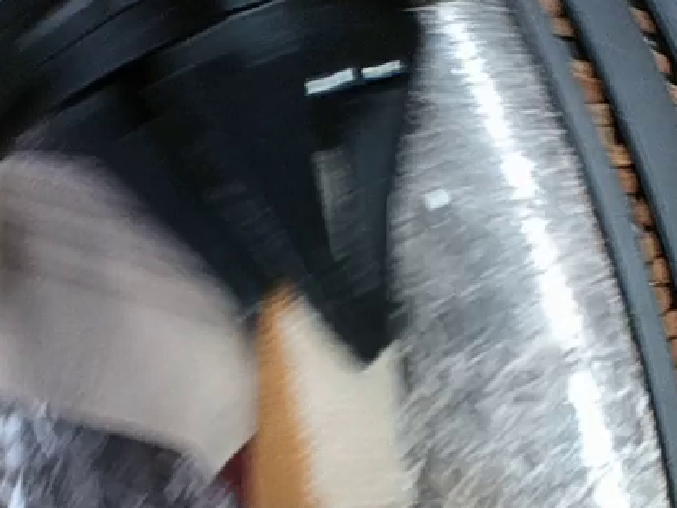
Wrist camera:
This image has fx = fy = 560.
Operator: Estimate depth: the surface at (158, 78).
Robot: approximately 9.0 cm
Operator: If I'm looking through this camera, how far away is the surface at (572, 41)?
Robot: approximately 15.5 cm
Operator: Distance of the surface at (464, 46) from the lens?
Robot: approximately 15.7 cm
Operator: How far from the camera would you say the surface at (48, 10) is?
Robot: approximately 8.1 cm
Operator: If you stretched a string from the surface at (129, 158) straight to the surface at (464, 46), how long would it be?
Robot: approximately 10.6 cm
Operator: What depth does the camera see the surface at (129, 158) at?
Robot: approximately 9.7 cm
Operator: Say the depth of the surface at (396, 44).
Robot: approximately 11.4 cm
